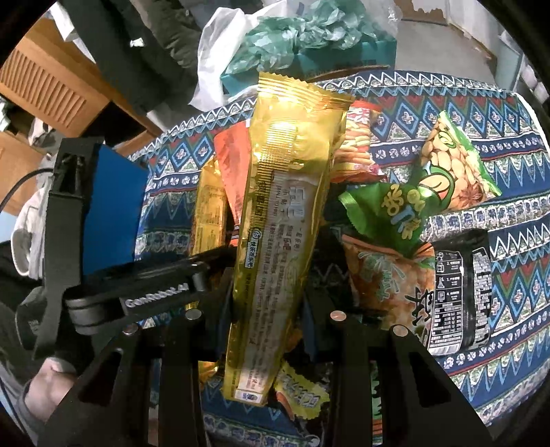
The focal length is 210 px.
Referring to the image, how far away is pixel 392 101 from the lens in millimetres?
180

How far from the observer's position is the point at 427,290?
10.0cm

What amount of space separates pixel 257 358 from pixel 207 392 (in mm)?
136

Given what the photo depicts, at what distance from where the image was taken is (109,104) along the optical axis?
0.521 m

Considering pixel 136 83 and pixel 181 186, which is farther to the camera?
pixel 136 83

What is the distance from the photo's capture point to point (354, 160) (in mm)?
151

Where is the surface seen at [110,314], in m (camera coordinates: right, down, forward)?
(-0.074, 0.044, 0.074)

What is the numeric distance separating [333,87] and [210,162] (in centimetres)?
16.5

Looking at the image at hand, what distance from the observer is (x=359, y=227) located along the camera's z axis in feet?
0.540

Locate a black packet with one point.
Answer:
[461,292]

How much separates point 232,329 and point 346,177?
0.141 metres

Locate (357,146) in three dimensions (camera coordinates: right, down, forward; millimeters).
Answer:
(72, -60, 148)

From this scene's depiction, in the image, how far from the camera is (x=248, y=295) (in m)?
0.094

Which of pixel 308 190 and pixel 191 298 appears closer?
pixel 308 190

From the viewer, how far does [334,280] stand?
0.571 feet

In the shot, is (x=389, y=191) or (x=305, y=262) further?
(x=389, y=191)

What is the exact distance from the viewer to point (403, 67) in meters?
0.286

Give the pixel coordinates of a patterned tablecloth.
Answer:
(464,113)

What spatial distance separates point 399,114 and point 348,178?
0.380 ft

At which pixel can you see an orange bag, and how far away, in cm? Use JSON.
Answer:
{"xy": [388, 275], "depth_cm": 11.2}
